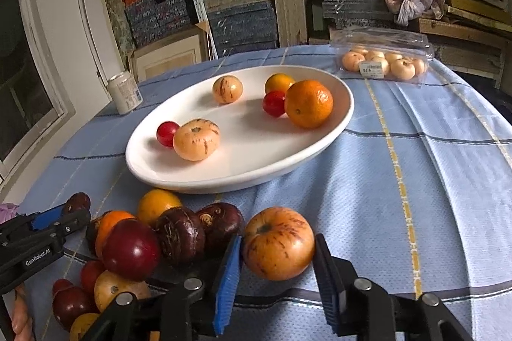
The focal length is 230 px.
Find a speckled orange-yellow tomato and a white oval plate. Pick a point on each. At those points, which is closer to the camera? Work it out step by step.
Speckled orange-yellow tomato: pixel (279, 245), depth ≈ 10.6 cm
White oval plate: pixel (262, 147), depth ≈ 22.3 cm
Depths: 10.6 < 22.3
Closer to the camera: speckled orange-yellow tomato
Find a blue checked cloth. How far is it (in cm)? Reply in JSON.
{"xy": [429, 193], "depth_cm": 15.9}
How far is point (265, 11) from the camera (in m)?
1.026
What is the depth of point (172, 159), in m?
0.232
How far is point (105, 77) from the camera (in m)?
1.103
